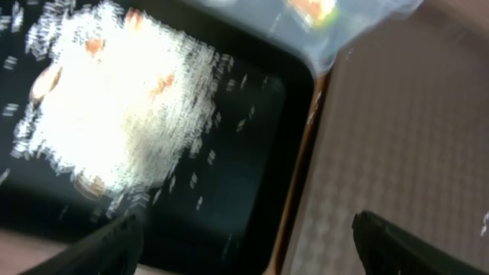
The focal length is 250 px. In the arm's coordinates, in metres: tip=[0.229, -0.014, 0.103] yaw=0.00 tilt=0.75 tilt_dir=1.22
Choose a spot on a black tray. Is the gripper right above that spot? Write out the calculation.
Black tray: pixel (216, 240)
Where the gripper would land: (201, 211)
Gap right in the image: about 0.013 m
Gap up in the image: about -0.023 m
Image right, in the arm's axes = (cos(yaw), sin(yaw)) = (cos(0.00), sin(0.00)) = (1.000, 0.000)
Image up, in the arm's axes = (-sin(yaw), cos(yaw)) = (0.000, 1.000)
Move = gap right * image right + gap up * image up = 0.013 * (1.000, 0.000) + (-0.023) * (0.000, 1.000) = (0.013, -0.023) m
Target = tip + move = (0.229, -0.014) + (0.013, -0.023) = (0.242, -0.037) m
Length of the move = sqrt(0.013^2 + (-0.023)^2) = 0.026 m
Lined up (within 0.02 m)? 0.026 >= 0.02, so no
